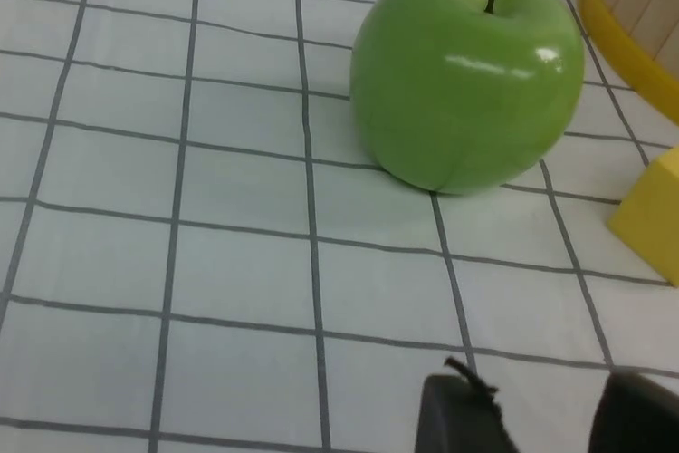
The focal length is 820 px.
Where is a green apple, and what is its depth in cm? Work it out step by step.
Location: (467, 46)
Endpoints: (356, 39), (568, 122)
Apparent size = sqrt((568 - 356)**2 + (122 - 39)**2) = 228 px
Real size ~ 7.7 cm
Distance = focal length * real size / apparent size = 820 * 7.7 / 228 = 27.7 cm
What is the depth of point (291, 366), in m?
0.25
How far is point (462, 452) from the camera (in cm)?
9.4
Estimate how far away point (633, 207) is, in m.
0.30
